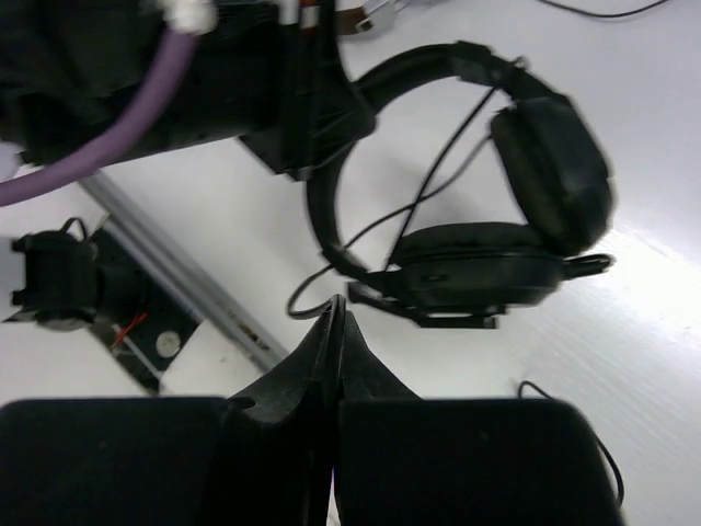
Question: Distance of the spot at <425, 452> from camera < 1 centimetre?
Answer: No.

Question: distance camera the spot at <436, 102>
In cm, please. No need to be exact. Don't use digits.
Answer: Forty-three centimetres.

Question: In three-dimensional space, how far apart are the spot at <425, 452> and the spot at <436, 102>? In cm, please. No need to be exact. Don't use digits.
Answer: Forty-five centimetres.

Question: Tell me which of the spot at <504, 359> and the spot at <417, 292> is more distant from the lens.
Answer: The spot at <504, 359>.

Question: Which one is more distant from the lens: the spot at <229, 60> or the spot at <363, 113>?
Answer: The spot at <363, 113>.

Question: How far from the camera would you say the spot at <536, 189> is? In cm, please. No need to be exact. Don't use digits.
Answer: Twenty-two centimetres.

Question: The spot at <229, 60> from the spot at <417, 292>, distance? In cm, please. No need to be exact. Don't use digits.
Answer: Fifteen centimetres.

